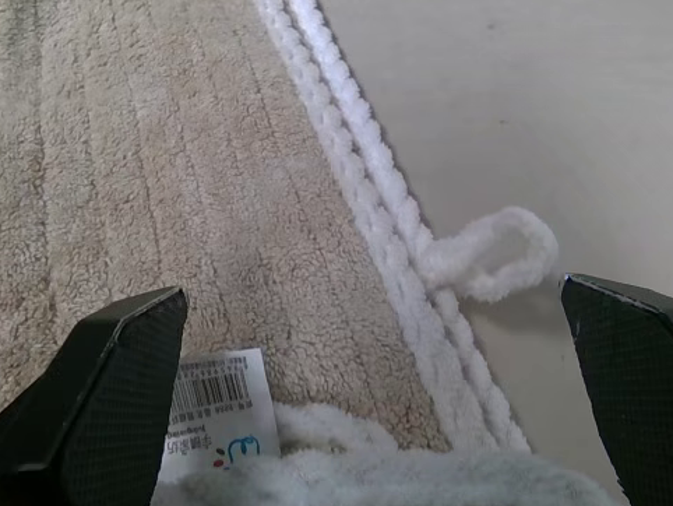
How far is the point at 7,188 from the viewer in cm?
14.2

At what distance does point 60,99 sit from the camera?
160 millimetres

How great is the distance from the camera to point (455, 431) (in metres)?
0.111

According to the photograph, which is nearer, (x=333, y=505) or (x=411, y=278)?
(x=333, y=505)

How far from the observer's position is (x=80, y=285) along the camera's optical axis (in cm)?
12.6

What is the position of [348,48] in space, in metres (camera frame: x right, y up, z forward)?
(0.004, 0.072, 0.195)

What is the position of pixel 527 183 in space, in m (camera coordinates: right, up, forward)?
(0.056, 0.020, 0.162)

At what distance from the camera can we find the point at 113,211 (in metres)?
0.138

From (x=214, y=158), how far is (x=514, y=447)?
0.103 meters

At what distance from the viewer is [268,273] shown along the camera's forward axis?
0.131 meters

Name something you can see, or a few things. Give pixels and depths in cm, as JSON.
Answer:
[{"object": "printed label", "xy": [219, 401], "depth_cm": 10.6}, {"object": "towel", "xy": [92, 143], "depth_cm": 15.1}]

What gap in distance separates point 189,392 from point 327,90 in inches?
4.13

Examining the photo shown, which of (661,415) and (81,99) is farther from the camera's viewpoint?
(81,99)

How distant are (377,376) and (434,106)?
99 millimetres

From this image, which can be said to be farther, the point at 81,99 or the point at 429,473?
the point at 81,99

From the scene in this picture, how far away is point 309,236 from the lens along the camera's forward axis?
138mm

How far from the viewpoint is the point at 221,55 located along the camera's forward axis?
0.582 feet

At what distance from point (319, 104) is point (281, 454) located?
10.5cm
